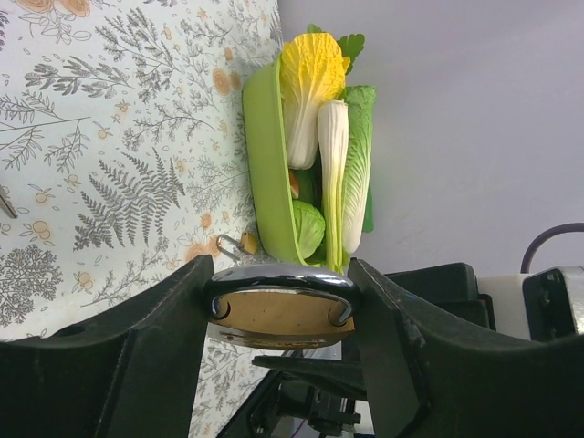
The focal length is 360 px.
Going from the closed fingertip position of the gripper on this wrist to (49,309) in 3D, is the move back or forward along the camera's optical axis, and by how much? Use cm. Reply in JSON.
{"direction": "forward", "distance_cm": 14.5}

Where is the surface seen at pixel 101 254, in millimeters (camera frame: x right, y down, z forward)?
(-175, 30, 340)

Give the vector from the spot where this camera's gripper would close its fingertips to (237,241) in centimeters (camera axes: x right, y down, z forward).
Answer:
(-7.0, 1.1, 39.3)

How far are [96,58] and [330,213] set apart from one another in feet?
1.25

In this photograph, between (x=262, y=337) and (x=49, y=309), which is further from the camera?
(x=49, y=309)

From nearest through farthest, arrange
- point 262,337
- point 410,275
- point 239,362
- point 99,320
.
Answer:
point 99,320, point 262,337, point 410,275, point 239,362

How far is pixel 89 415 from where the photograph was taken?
5.8 cm

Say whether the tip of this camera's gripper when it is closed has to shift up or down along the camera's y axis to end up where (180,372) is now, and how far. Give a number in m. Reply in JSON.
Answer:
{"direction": "down", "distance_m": 0.023}

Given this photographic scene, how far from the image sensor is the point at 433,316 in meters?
0.09

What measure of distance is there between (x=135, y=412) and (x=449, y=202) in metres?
0.73

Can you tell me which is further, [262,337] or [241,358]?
[241,358]

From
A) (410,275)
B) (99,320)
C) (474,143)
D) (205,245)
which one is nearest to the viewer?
(99,320)

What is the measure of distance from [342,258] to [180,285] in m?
0.56

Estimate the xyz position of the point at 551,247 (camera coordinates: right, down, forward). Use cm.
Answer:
(48.3, 4.6, 64.1)

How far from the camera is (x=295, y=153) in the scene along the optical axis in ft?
1.82

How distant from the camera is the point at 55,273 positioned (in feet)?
0.99

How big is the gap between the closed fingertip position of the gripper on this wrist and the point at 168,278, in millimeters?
50

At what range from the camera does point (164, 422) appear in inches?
3.39

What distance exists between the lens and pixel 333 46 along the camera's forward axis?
521 mm

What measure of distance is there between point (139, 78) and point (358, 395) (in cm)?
37.8

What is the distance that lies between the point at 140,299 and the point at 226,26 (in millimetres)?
553

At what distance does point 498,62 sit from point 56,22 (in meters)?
0.66

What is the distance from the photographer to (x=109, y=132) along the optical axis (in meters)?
0.36

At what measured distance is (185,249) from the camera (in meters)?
0.44

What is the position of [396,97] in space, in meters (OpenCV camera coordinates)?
(0.219, -0.245, 0.699)

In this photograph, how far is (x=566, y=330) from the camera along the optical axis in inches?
6.55

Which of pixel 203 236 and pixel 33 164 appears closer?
pixel 33 164
